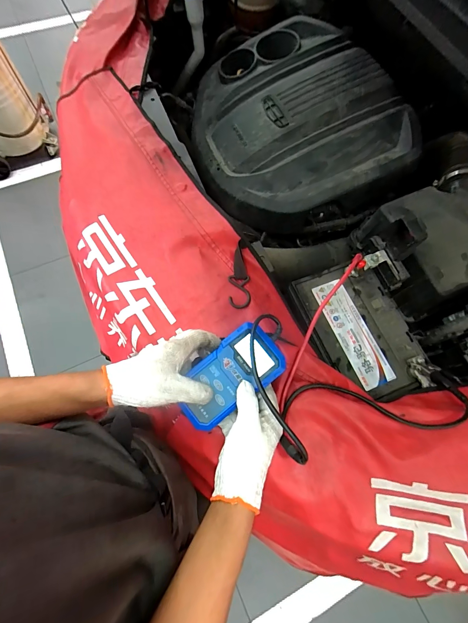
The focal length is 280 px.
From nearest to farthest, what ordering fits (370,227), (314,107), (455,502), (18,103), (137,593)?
(137,593)
(455,502)
(370,227)
(314,107)
(18,103)

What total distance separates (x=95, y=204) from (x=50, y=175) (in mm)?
1754

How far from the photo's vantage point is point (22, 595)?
16.6 centimetres

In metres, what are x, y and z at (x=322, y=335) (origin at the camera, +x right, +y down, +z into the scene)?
(0.155, 0.042, 0.494)

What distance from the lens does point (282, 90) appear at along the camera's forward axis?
0.721 metres

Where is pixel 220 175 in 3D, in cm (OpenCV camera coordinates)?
(-3.5, -35.3, 73.1)

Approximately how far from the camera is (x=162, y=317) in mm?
454

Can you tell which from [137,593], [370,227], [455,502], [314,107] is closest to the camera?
[137,593]

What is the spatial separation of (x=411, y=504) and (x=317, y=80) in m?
0.901

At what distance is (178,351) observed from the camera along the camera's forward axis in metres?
0.353

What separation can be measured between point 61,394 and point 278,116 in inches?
29.92

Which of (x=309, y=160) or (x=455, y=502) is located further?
(x=309, y=160)

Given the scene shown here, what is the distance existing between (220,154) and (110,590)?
2.697 feet

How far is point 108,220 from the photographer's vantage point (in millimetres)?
506

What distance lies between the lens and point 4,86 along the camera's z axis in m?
1.594

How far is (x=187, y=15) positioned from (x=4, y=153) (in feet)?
5.408

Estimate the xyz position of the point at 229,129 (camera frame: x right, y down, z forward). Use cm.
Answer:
(-1.2, -48.2, 74.7)

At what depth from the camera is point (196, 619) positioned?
9.82 inches

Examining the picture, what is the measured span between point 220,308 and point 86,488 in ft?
0.880

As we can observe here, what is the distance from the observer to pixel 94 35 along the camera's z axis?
73.0cm

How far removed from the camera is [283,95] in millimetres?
716

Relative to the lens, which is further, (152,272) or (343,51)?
(343,51)

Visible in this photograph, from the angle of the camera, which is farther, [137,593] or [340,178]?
[340,178]
